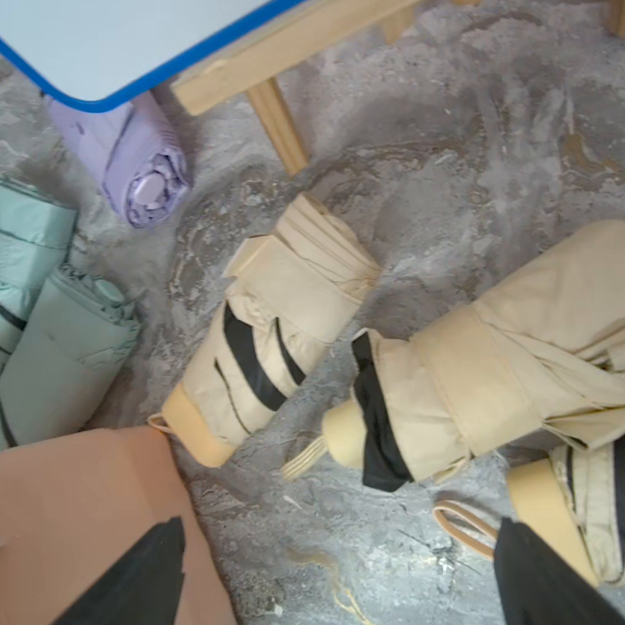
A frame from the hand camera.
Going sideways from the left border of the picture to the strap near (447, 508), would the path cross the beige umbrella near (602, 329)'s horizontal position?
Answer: no
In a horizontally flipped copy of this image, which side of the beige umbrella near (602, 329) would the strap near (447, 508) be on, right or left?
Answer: right
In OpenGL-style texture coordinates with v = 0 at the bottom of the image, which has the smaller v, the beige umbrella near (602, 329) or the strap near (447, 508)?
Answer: the strap
